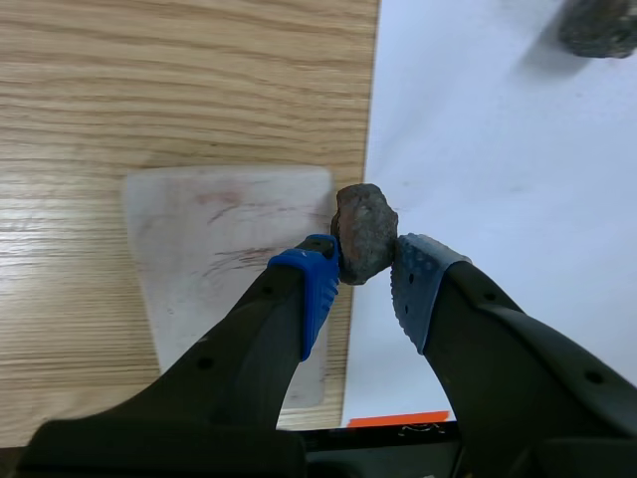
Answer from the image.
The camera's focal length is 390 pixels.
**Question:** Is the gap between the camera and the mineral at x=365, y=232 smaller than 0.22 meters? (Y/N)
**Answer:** Y.

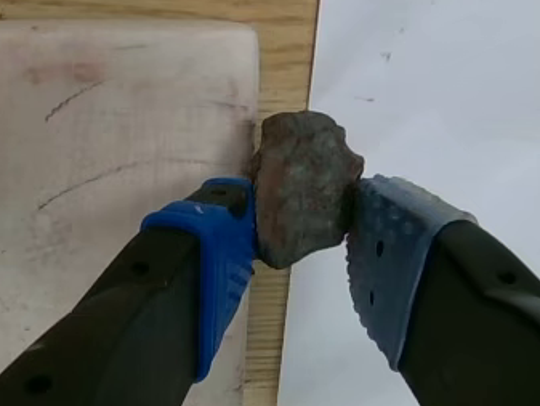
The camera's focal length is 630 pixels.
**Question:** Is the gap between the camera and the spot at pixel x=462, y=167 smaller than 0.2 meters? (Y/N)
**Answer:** Y.

